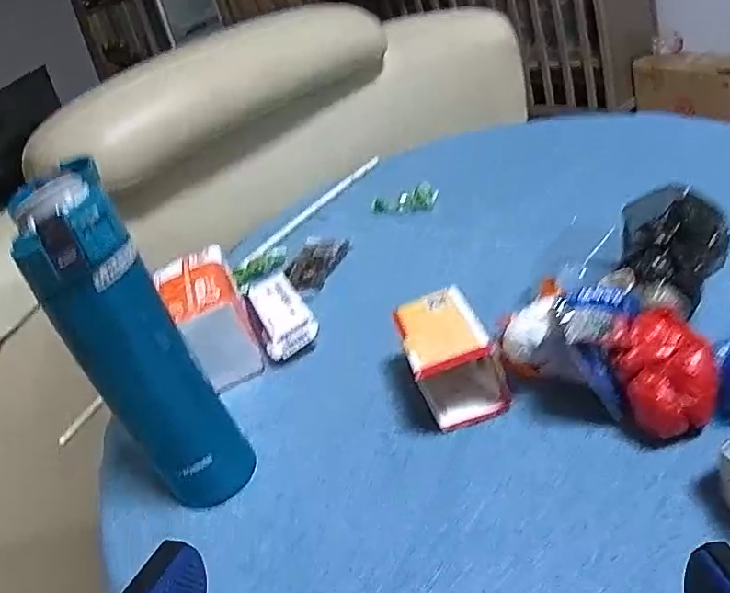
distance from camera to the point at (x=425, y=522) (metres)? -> 0.273 m
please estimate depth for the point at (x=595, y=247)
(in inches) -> 17.6 in
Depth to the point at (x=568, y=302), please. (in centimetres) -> 28.8 cm
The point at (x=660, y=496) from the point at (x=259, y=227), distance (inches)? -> 22.2 in
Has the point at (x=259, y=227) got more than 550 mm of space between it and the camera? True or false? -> true
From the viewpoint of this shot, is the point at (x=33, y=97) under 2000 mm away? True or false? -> false
